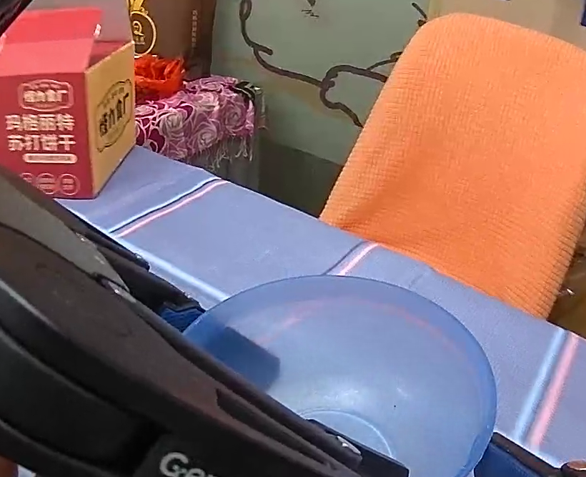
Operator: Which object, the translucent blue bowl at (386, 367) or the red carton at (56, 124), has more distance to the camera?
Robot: red carton
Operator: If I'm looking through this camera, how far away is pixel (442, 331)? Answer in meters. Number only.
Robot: 0.16
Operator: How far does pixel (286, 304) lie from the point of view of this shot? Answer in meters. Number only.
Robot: 0.18
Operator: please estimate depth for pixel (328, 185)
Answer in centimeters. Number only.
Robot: 158
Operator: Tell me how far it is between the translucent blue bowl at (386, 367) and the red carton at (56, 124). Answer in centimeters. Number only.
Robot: 34
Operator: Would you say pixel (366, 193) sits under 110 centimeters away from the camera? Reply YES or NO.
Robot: YES
